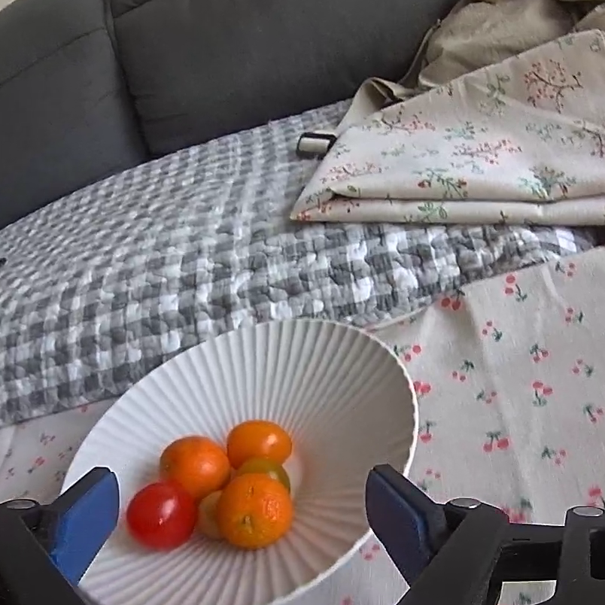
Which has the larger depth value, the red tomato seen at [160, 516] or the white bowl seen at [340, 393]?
The white bowl is further.
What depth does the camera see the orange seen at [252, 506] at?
25.7 centimeters.
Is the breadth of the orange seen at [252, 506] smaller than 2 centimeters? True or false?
false
